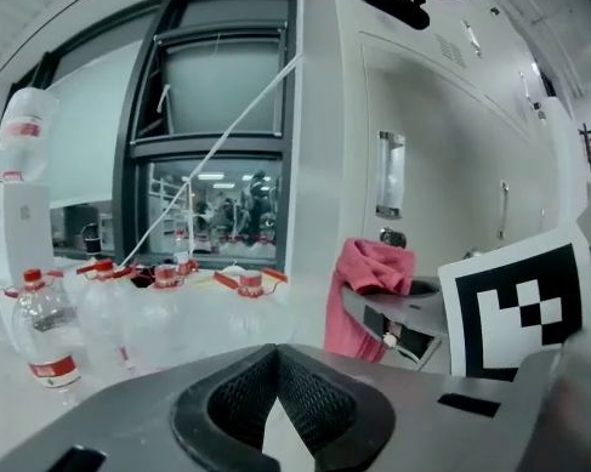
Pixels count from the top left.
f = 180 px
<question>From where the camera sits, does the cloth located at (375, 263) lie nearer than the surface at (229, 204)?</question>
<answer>Yes.</answer>
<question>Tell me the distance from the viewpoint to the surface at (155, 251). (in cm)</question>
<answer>It's about 101.7 centimetres away.</answer>
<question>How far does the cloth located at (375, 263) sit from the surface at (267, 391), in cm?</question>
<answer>Around 13.2 centimetres, point to point.</answer>
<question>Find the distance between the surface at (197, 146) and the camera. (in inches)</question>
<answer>The depth is 31.7 inches.</answer>
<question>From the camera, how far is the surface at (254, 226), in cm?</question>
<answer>The depth is 114.4 centimetres.</answer>
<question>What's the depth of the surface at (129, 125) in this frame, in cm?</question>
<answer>I'd say 70.0 centimetres.</answer>
